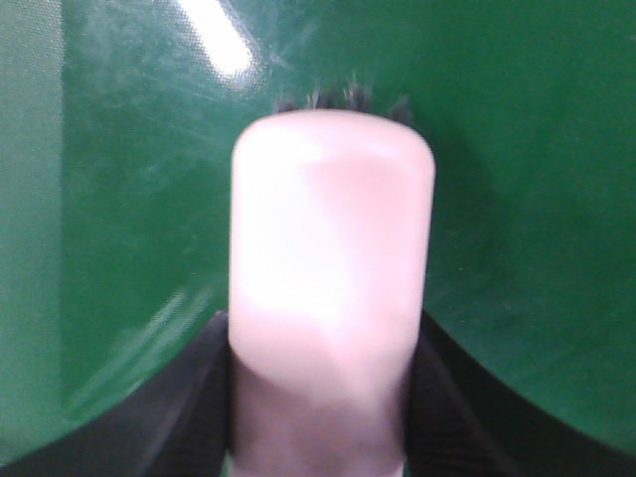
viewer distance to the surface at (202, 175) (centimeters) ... 19
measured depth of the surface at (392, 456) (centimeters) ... 11
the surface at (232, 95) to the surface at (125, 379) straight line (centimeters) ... 14
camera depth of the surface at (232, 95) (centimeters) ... 18
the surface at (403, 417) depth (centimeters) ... 11
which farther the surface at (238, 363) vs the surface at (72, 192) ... surface at (72, 192)
